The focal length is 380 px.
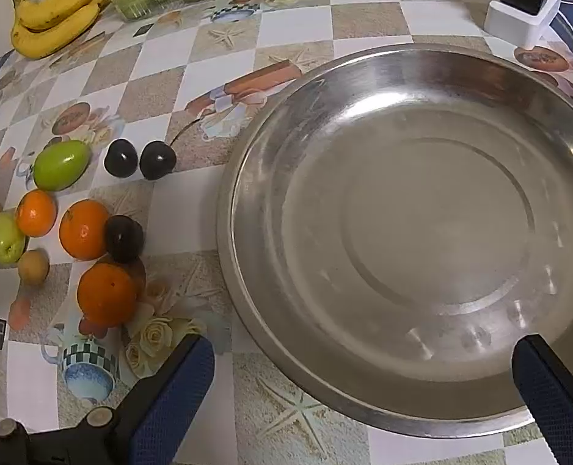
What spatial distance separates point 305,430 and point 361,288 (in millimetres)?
79

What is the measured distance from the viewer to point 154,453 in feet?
0.240

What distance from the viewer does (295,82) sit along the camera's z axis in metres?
0.224

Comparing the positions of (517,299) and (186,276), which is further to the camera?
(186,276)

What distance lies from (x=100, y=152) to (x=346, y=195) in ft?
0.699

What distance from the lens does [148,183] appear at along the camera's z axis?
257mm

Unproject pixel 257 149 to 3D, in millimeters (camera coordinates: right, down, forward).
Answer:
(-17, -47, 211)

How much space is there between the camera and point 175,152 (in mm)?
263

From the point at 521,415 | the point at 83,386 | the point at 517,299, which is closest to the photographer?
the point at 521,415

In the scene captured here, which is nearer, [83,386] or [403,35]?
[83,386]

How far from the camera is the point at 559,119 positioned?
18.4 centimetres

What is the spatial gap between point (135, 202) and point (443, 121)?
0.715 feet

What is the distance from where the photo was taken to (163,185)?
25.2 cm

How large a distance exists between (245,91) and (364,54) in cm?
9.8

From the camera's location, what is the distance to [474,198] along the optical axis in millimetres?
198

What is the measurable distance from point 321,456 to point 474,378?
0.084 meters

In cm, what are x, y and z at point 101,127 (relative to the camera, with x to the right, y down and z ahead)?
(-17.1, -9.2, 30.1)

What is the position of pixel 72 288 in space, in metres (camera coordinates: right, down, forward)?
(-0.154, 0.038, 0.234)

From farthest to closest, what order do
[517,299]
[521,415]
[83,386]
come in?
[83,386] > [517,299] > [521,415]

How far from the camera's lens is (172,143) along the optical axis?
0.268 metres

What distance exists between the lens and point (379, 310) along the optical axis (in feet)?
0.601

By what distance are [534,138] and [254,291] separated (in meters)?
0.198
